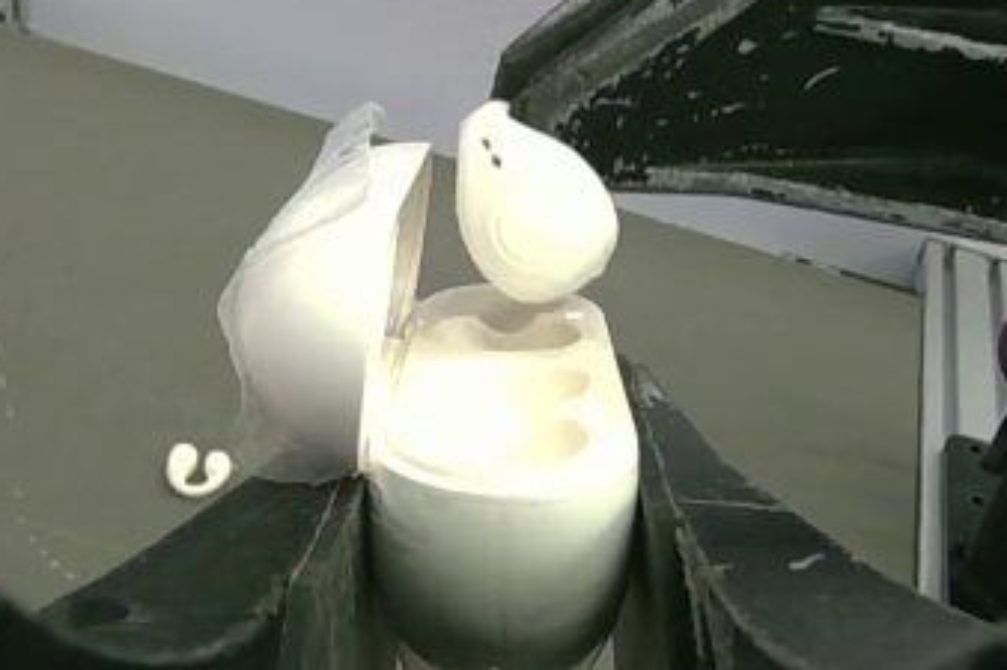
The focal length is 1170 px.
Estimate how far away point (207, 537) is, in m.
0.09
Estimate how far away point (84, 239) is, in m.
0.66
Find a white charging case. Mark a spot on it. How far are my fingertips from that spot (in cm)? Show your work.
Where the fingertips would meet: pixel (505, 393), depth ≈ 14.9 cm
White charging case: pixel (478, 406), depth ≈ 11.0 cm
Forward = object depth − fingertip depth = 11.0 − 14.9 = -3.9 cm
Right of the fingertips ≈ -0.3 cm
Down from the fingertips ≈ -0.4 cm
Straight-line distance = √(forward² + right² + down²) = √((-3.9)² + (-0.3)² + (-0.4)²) = 3.9 cm
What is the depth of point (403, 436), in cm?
10.2
